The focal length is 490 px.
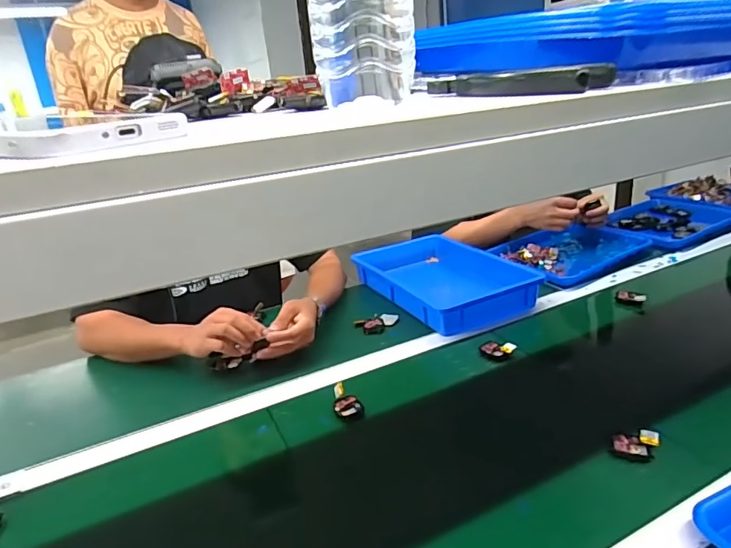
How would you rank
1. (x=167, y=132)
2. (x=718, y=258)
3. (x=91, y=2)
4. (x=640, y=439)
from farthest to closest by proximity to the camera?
(x=718, y=258)
(x=91, y=2)
(x=640, y=439)
(x=167, y=132)

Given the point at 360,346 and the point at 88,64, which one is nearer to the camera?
the point at 360,346

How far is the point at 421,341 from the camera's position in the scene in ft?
2.83

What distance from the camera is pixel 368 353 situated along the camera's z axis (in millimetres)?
835

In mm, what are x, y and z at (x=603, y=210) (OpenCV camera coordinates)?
(544, -146, 1120)

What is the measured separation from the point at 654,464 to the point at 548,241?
79.2 cm

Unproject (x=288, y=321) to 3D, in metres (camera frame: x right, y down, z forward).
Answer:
(-0.128, 0.078, 0.812)

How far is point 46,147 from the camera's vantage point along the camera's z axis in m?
0.20

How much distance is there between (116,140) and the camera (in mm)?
223

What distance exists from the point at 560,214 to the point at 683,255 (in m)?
0.28

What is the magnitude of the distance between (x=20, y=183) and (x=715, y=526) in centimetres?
58.5

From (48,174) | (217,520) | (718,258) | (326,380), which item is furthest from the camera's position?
(718,258)

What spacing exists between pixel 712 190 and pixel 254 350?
139.4 centimetres

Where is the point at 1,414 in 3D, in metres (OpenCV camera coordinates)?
(-0.606, 0.233, 0.814)

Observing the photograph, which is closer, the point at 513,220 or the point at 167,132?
the point at 167,132

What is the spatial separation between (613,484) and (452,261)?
2.164 ft

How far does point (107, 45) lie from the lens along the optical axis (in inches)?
50.59

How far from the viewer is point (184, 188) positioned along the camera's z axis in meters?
0.21

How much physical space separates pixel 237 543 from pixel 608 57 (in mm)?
1125

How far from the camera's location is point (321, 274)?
100.2 cm

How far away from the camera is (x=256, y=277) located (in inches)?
41.90

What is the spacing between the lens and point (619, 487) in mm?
540

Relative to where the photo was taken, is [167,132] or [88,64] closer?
[167,132]
